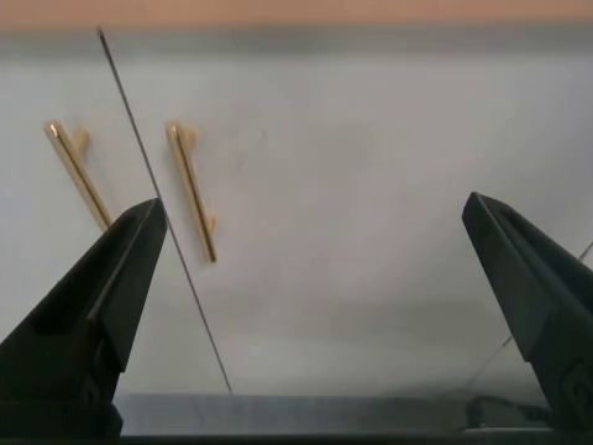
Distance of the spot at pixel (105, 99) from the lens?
26.4 cm
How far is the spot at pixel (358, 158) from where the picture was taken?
30.9 cm
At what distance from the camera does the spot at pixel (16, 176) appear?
32.1 cm
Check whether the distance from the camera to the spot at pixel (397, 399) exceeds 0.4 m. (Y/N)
Y
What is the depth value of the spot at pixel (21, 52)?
23.7 cm
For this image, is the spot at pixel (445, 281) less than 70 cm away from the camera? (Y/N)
Y
